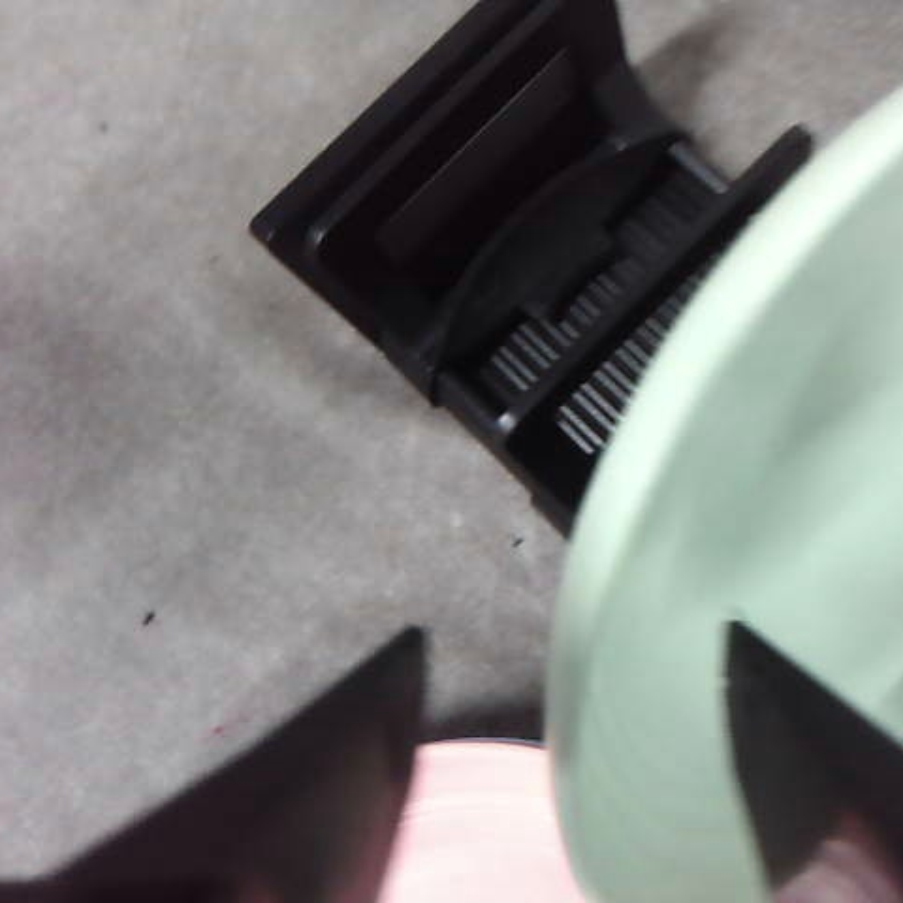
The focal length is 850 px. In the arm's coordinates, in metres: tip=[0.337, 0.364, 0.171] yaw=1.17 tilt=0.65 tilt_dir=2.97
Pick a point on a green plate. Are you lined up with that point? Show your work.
Green plate: at (856, 490)
Spot straight below the gripper: (576, 652)
Offset right in the image ≈ 0.050 m
Offset up in the image ≈ 0.034 m
Image right, in the arm's axes = (cos(yaw), sin(yaw)) = (cos(1.17), sin(1.17)) = (0.390, 0.921)
Image up, in the arm's axes = (-sin(yaw), cos(yaw)) = (-0.921, 0.390)
Move = offset right × image right + offset up × image up = 0.050 × (0.390, 0.921) + 0.034 × (-0.921, 0.390) = (-0.012, 0.059) m
Goal = tip + move = (0.337, 0.364) + (-0.012, 0.059) = (0.325, 0.423) m
Length of the move = √((-0.012)² + 0.059²) = 0.060 m
Lined up (within 0.02 m)? 0.060 ≥ 0.02, so no
